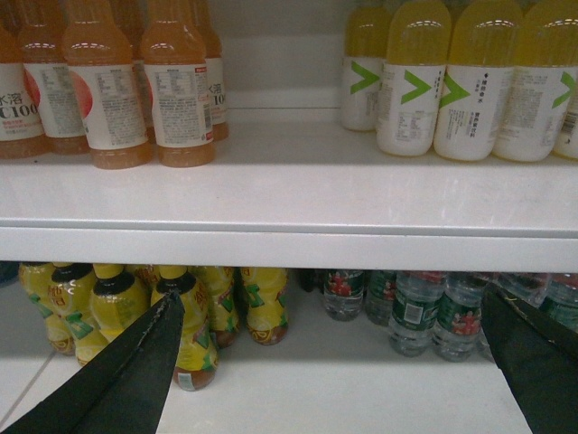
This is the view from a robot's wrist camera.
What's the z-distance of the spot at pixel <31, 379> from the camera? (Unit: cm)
52 centimeters
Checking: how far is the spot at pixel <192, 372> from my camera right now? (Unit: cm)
48 centimeters
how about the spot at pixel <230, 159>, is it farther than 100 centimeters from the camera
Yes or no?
no
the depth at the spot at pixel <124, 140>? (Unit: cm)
38 centimeters
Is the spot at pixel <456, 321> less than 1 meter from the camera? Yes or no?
yes
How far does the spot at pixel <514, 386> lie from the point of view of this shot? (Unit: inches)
4 inches
